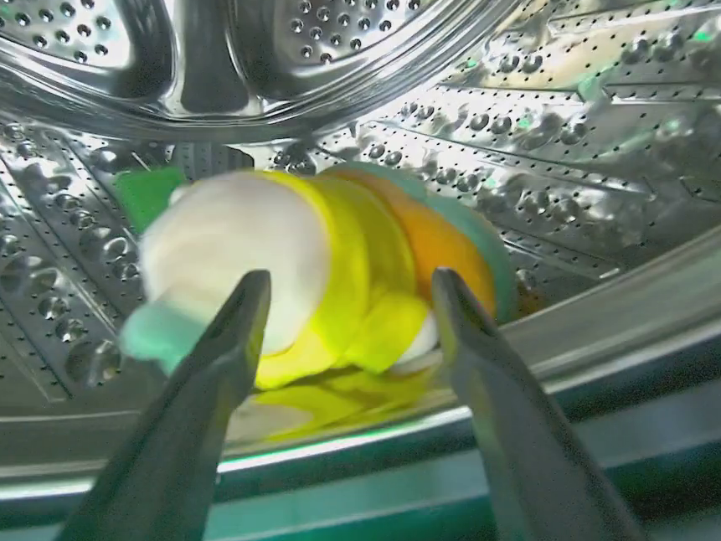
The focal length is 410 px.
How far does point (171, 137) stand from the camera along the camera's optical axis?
1.133ft

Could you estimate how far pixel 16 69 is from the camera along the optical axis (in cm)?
27.9

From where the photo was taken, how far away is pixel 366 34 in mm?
341

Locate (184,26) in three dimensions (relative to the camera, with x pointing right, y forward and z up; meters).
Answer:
(-0.133, 0.301, 0.185)

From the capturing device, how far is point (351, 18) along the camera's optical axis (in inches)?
13.08

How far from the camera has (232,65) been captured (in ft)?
1.093

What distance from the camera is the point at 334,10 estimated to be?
32.8 cm

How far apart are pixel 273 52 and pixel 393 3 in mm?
108

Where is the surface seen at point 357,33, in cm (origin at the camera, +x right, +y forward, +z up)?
(-0.3, 34.0, 20.1)

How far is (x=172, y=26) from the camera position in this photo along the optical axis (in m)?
0.299

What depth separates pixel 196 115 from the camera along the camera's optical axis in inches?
13.76

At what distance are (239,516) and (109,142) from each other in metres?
0.314

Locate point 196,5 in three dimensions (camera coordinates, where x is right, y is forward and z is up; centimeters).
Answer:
(-12.1, 29.2, 19.6)

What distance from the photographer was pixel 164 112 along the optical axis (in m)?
0.339
